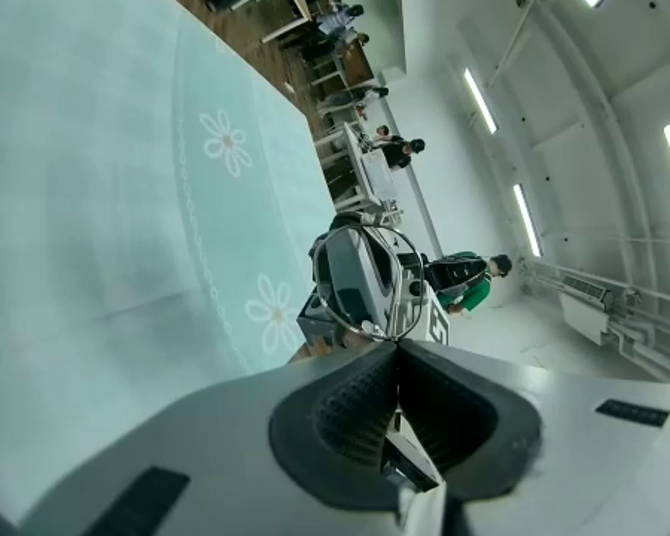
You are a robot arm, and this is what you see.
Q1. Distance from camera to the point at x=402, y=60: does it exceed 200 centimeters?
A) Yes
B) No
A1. A) Yes

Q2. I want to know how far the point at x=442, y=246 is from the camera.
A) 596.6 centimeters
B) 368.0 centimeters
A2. B) 368.0 centimeters

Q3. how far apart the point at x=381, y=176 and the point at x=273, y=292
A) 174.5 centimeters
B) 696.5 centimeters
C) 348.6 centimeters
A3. A) 174.5 centimeters

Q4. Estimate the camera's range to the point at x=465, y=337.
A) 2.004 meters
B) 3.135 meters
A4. B) 3.135 meters

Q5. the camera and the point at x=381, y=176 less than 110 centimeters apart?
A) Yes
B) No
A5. B) No

